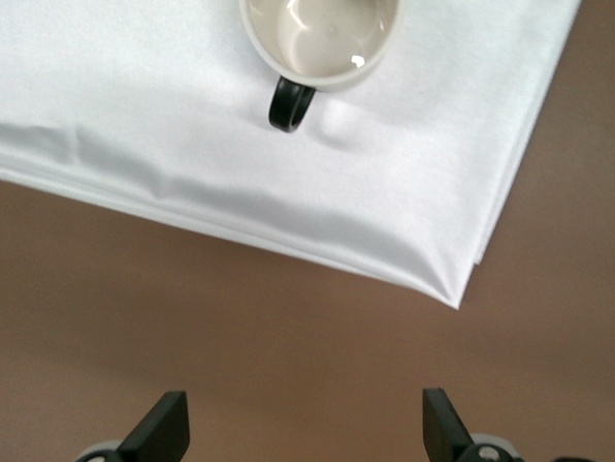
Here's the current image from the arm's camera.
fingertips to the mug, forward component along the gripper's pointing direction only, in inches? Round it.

6 inches

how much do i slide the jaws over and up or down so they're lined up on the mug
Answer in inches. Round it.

0 inches right / 8 inches up

